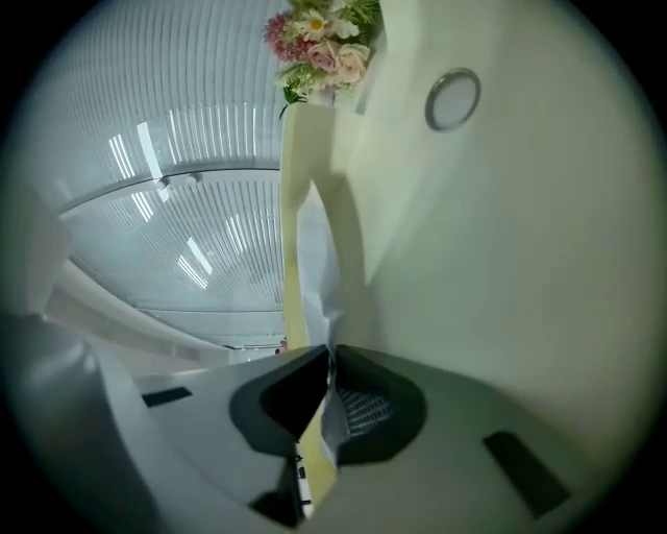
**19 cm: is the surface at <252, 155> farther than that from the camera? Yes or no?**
Yes

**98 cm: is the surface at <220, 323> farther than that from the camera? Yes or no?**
Yes

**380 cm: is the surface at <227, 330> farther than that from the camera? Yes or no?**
No

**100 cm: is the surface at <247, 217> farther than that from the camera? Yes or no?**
No

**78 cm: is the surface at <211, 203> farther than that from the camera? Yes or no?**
No

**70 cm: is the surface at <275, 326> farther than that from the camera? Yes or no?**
Yes

